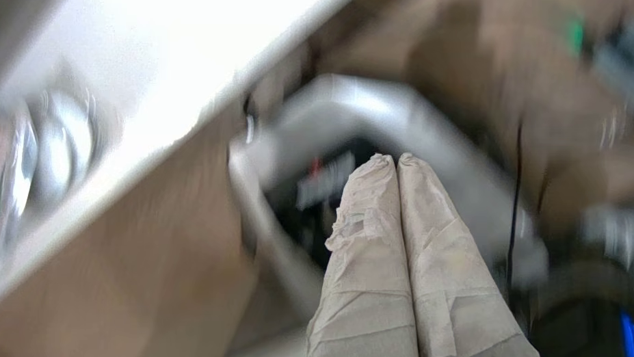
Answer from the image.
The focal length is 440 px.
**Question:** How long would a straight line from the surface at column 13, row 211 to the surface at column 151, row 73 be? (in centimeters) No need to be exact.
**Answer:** Roughly 31 cm.

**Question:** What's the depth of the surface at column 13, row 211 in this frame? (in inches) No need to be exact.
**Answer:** Roughly 28 in.

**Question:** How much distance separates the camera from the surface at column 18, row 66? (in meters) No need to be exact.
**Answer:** Roughly 0.67 m.

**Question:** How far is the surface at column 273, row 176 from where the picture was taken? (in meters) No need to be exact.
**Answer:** Roughly 0.85 m.

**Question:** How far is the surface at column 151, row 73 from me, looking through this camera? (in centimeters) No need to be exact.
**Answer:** Roughly 64 cm.

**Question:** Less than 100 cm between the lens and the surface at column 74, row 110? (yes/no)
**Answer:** Yes.

